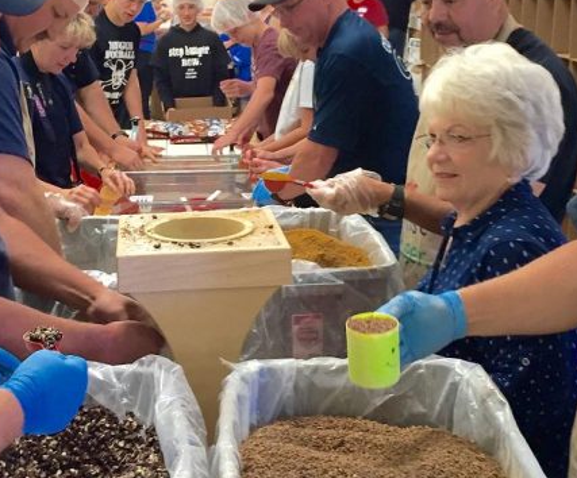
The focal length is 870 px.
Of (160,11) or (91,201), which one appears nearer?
(91,201)

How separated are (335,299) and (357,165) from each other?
33.4 inches

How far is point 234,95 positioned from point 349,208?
3651mm

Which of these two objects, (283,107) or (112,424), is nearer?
(112,424)

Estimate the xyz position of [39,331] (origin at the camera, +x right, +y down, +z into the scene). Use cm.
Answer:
(-42, 16, 144)

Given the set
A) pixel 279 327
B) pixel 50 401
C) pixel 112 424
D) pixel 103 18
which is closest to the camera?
pixel 50 401

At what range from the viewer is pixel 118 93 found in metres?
4.97

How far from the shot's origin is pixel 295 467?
121 centimetres

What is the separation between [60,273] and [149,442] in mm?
704

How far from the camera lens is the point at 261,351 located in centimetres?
196

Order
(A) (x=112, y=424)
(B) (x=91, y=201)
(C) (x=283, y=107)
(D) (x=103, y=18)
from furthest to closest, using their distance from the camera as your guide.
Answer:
(D) (x=103, y=18)
(C) (x=283, y=107)
(B) (x=91, y=201)
(A) (x=112, y=424)

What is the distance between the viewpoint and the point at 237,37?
5.11 metres

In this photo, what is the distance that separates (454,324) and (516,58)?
573 mm

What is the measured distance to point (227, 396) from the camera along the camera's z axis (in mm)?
1362

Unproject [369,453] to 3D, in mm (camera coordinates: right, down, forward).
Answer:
(119, 316, 1290)

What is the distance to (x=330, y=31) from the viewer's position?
2.77m

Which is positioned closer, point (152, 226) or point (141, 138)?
point (152, 226)

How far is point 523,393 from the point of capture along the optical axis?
1.55 metres

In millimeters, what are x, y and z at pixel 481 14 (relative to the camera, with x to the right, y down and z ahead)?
(520, -607, 2415)

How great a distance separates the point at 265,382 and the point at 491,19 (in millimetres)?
1415

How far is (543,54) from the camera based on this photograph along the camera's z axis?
7.37 ft

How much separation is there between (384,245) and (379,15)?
6.61 m

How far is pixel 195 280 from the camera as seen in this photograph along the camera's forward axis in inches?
59.1
